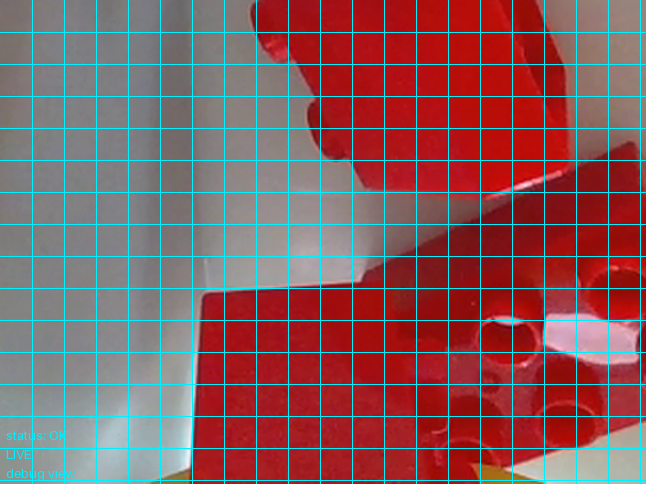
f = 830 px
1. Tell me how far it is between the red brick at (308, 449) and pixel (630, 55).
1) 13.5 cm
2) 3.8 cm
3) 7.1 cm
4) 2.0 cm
3)
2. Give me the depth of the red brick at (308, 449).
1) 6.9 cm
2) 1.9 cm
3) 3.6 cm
1)
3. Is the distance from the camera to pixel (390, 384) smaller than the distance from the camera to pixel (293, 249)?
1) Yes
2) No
1)
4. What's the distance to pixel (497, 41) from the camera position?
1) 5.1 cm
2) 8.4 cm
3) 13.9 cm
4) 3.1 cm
2)
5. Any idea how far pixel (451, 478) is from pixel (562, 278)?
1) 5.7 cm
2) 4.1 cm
2)
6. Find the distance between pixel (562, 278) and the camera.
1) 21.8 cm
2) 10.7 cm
2)
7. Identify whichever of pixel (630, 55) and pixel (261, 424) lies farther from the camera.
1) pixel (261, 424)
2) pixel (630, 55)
2)
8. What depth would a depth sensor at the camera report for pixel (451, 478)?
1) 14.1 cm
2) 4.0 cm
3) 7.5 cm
3)
